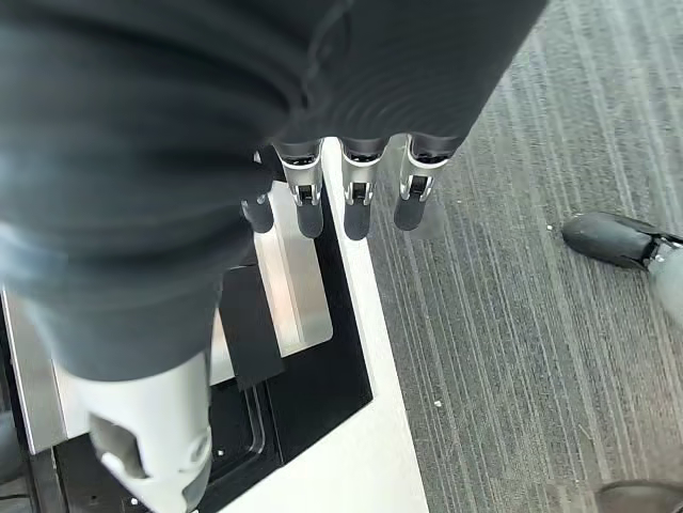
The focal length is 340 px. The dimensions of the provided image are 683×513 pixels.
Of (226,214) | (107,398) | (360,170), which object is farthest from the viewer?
(360,170)

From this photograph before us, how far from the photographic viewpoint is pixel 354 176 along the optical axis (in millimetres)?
139

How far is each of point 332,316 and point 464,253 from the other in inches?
11.66

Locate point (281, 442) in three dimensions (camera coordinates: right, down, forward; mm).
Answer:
(-57, 216, 437)

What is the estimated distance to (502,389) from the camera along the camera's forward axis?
635 millimetres

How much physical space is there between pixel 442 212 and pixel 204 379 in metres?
0.646

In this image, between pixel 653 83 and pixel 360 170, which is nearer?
pixel 360 170

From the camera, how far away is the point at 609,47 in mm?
488

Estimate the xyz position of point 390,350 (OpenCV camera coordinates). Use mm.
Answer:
(138, 154, 705)

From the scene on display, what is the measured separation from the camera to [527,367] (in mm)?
606

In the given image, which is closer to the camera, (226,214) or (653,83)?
(226,214)

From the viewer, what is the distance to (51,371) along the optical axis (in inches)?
10.97

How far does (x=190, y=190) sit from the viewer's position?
5.3 centimetres

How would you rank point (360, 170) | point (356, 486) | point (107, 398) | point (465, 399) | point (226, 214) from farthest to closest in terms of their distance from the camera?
point (465, 399) → point (356, 486) → point (360, 170) → point (107, 398) → point (226, 214)

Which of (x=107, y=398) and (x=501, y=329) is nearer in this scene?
(x=107, y=398)

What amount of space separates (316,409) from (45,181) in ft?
1.650

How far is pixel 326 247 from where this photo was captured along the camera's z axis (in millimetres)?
589

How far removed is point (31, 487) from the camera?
0.255 metres

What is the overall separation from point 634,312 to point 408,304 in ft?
1.212

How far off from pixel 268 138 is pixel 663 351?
68.7 cm

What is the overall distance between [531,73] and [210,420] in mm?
716

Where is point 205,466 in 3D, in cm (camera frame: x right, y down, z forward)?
(-3.3, 5.3, 9.4)

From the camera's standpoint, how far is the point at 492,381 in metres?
0.643
